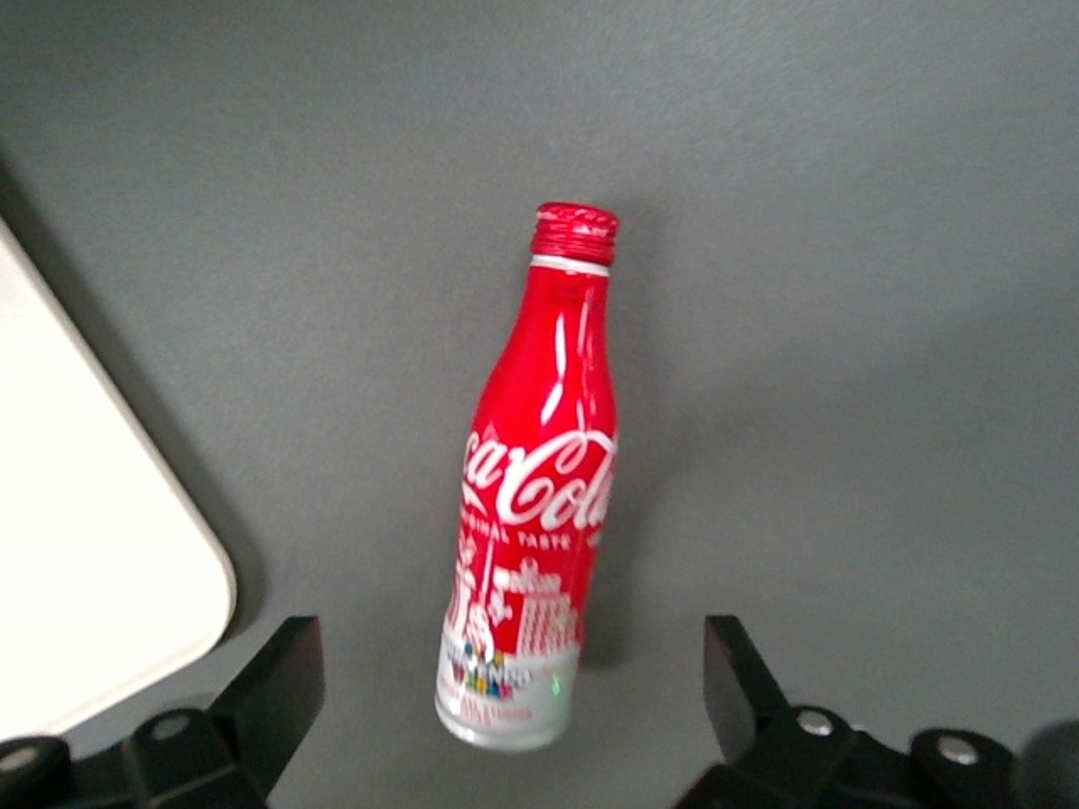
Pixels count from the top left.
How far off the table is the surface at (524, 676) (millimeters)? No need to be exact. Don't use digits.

fifty-one millimetres

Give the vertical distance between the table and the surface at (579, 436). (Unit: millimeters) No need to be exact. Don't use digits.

forty-nine millimetres

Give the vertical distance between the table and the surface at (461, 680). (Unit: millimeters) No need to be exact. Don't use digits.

forty-seven millimetres

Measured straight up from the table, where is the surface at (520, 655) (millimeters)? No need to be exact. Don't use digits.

fifty-one millimetres

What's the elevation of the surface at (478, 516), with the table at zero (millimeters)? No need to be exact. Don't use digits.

forty-seven millimetres

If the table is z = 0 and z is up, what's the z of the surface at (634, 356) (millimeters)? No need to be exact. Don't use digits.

zero millimetres

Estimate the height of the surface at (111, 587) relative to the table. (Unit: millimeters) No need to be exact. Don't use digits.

zero millimetres

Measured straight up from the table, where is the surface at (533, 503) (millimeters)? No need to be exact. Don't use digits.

fifty-three millimetres

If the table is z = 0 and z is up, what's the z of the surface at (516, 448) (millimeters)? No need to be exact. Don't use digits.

fifty-two millimetres

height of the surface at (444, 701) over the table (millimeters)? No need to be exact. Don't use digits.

forty-two millimetres

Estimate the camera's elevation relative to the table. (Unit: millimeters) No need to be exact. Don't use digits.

two hundred fifty-one millimetres

